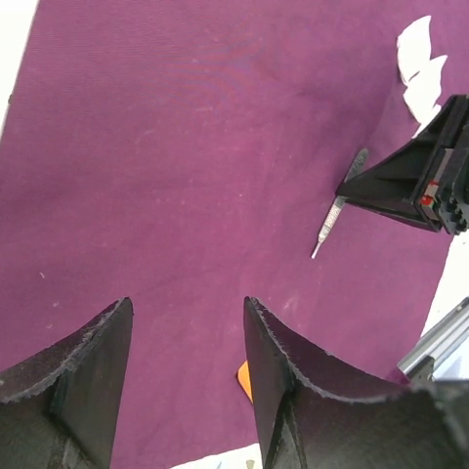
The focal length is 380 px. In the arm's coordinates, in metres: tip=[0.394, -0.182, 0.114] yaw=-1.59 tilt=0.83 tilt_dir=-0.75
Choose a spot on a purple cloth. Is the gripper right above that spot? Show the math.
Purple cloth: pixel (182, 139)
Where the gripper would land: (94, 244)
Error right in the picture ≈ 0.062 m
Error up in the picture ≈ 0.059 m
Picture right, in the arm's axes = (cos(yaw), sin(yaw)) = (cos(-1.59), sin(-1.59)) = (-0.019, -1.000)
Picture up, in the arm's axes = (-sin(yaw), cos(yaw)) = (1.000, -0.019)
Move = error right · picture right + error up · picture up = 0.062 · (-0.019, -1.000) + 0.059 · (1.000, -0.019) = (0.058, -0.063) m
New position = tip + move = (0.394, -0.182) + (0.058, -0.063) = (0.452, -0.245) m
Length of the move = √(0.058² + (-0.063)²) = 0.086 m
Lined up (within 0.02 m)? 0.086 ≥ 0.02, so no
